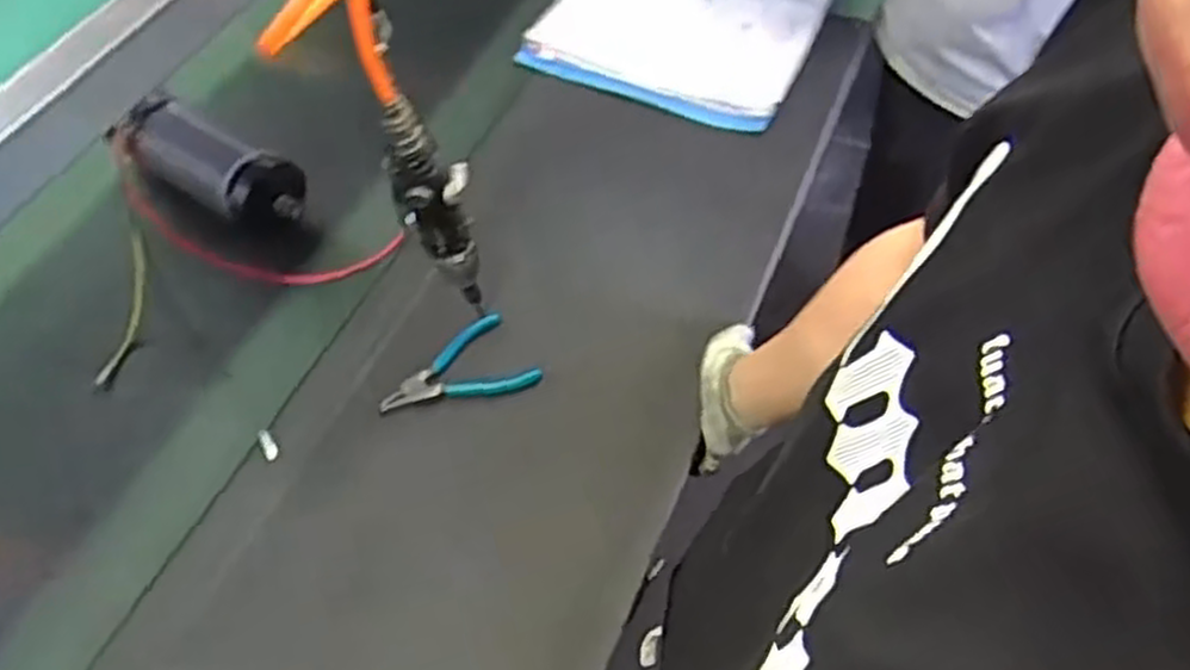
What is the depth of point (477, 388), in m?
0.809
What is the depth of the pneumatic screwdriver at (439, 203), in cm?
75.0
